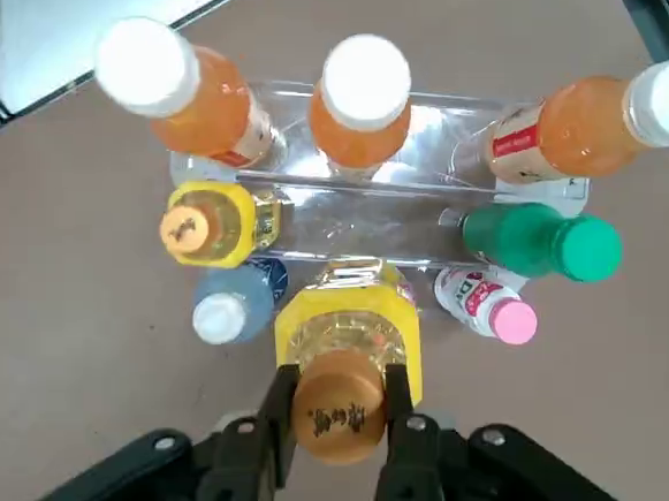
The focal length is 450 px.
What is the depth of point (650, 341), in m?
0.619
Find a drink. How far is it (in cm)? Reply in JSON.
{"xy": [590, 129], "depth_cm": 26.6}
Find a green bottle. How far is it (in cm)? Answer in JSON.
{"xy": [527, 238], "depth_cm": 35.5}
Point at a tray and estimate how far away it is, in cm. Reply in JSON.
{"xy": [400, 215], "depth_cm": 53.8}
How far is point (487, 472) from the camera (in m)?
0.096
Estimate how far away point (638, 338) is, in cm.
61.8
